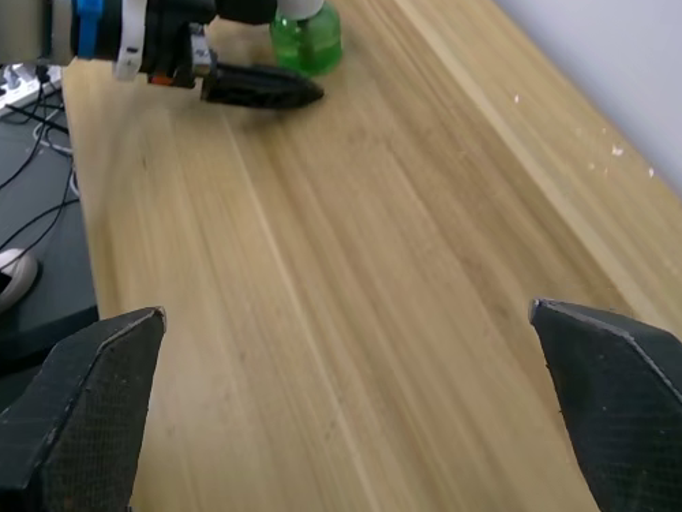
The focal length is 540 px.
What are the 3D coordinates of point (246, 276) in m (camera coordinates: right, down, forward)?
(-0.049, 0.011, 0.275)

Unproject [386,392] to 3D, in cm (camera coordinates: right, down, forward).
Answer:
(2.0, 6.1, 23.8)

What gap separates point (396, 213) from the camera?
28.7 centimetres

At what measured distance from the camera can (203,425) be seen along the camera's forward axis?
23.7cm

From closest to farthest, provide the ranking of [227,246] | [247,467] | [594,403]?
1. [594,403]
2. [247,467]
3. [227,246]

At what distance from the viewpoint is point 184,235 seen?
293 millimetres

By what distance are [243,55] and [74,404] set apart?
1.126 ft

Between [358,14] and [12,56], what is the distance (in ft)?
0.73

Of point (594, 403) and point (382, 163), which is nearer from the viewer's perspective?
point (594, 403)

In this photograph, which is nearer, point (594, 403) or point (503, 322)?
point (594, 403)

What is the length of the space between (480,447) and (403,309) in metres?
0.07

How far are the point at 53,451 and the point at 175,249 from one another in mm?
239

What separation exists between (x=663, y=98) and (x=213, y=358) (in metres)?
0.25

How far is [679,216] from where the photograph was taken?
274 millimetres

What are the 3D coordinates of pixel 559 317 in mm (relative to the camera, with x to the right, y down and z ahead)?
(38, 11, 96)

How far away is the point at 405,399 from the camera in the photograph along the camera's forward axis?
0.773ft

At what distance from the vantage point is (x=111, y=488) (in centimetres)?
7.3

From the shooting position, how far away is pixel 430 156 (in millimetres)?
305

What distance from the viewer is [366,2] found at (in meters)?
0.39

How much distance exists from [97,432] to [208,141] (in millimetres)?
280

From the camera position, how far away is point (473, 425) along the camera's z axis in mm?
228

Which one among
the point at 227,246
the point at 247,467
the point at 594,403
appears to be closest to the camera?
the point at 594,403

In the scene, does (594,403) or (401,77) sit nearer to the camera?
(594,403)
